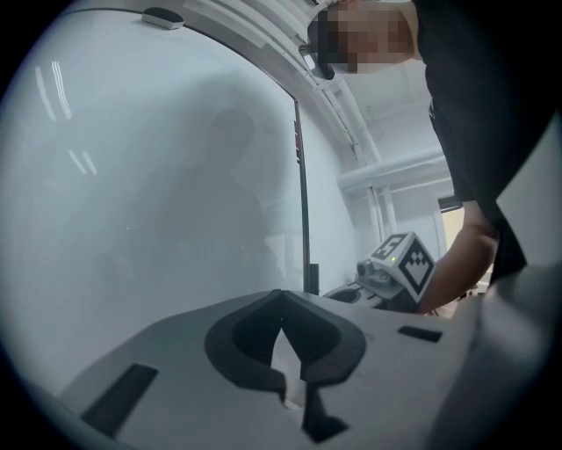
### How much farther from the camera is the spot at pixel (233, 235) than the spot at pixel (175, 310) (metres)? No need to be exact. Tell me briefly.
by 0.06 m

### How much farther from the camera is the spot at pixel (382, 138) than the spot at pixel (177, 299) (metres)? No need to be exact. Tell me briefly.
by 1.32 m

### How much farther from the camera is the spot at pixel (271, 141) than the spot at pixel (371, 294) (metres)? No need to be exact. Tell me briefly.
by 0.11 m

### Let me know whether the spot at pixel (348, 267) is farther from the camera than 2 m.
no

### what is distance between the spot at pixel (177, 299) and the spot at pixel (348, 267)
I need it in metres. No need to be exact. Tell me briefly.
About 1.58 m.

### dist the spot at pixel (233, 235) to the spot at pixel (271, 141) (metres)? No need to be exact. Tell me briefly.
roughly 0.21 m

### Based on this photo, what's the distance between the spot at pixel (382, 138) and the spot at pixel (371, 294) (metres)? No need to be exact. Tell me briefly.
Roughly 2.29 m in a straight line.

